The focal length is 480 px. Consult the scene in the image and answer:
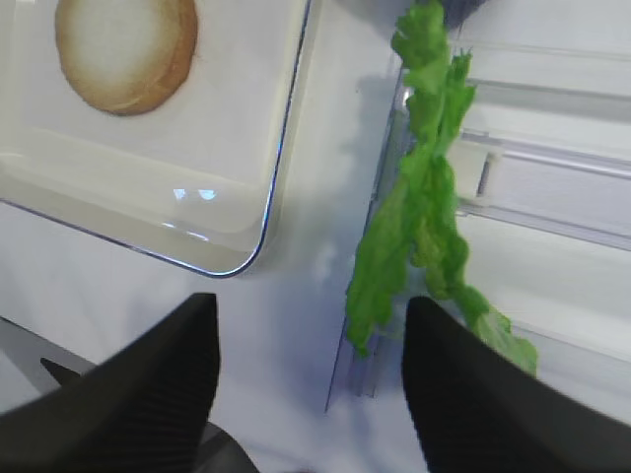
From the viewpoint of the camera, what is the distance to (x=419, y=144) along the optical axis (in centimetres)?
13.5

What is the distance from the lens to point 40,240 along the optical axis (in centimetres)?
34.2

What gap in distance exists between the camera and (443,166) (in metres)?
0.135

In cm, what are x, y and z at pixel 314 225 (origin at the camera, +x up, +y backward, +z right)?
(-0.2, -25.2, -0.2)

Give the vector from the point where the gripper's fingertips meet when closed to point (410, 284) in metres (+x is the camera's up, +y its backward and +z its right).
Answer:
(-0.005, -0.109, 0.045)

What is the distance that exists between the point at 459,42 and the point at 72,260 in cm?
27.8

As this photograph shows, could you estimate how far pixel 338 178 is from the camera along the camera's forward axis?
0.805 ft

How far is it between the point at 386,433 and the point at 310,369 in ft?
0.163

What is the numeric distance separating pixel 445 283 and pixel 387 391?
4.66 inches

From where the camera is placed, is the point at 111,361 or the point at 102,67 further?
the point at 102,67

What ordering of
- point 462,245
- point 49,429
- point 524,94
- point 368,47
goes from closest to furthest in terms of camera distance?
point 49,429
point 462,245
point 524,94
point 368,47

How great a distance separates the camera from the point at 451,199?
0.137 meters

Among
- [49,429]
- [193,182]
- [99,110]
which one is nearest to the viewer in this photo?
[49,429]

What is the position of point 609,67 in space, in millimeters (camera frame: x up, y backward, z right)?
(62, -194, 116)

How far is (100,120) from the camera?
1.010ft

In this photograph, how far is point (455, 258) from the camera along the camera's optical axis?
0.456 ft

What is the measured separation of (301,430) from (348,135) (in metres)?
0.160

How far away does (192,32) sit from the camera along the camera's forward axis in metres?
0.266

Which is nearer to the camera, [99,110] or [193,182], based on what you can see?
[193,182]

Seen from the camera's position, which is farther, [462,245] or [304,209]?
[304,209]

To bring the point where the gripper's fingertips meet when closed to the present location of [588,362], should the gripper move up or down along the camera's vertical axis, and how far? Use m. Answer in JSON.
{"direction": "down", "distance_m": 0.033}

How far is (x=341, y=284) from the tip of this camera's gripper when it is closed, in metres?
0.126

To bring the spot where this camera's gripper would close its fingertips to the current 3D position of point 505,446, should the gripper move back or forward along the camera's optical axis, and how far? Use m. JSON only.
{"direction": "back", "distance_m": 0.058}

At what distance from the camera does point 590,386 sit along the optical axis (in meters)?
0.203

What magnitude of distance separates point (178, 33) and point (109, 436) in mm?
240

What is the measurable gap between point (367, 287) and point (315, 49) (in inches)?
5.78

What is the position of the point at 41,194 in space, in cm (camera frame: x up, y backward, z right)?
(1.8, -32.5, -18.5)
